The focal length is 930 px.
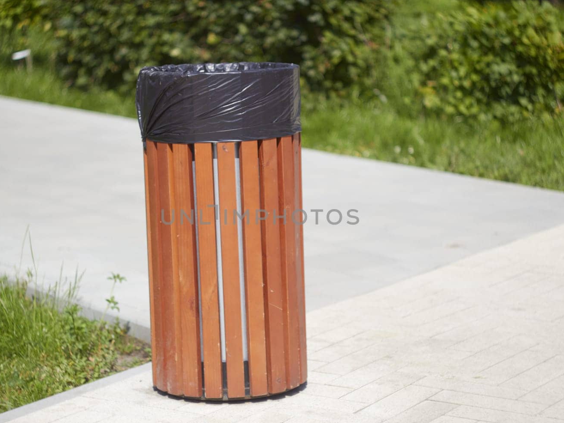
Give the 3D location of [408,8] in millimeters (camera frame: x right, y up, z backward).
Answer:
(1739, 2800, -12941)

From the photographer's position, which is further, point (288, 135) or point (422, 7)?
point (422, 7)

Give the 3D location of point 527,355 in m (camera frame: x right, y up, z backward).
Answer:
(1.18, -0.69, -4.50)

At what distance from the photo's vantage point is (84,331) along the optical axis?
4.76 m

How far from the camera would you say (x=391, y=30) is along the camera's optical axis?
1094 centimetres

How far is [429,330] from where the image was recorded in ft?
16.0

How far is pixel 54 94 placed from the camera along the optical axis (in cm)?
1197

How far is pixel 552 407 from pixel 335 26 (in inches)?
294

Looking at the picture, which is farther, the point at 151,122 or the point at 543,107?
the point at 543,107

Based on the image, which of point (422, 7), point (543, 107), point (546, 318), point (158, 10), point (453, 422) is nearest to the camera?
point (453, 422)

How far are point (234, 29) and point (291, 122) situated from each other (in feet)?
24.4

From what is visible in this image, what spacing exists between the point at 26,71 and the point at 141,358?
9110 mm

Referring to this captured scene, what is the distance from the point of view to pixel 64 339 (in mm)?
4663

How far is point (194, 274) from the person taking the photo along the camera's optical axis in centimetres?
386

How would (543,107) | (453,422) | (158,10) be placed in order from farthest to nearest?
(158,10) → (543,107) → (453,422)

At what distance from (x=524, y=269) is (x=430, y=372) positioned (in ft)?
5.91

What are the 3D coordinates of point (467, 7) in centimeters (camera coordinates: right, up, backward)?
(194, 214, -985)

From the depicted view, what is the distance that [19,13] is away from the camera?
42.5ft

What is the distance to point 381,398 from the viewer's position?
13.2ft

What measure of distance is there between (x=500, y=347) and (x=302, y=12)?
6.96 m

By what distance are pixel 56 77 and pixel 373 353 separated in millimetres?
9175

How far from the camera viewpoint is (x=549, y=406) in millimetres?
3913

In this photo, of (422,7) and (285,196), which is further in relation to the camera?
(422,7)
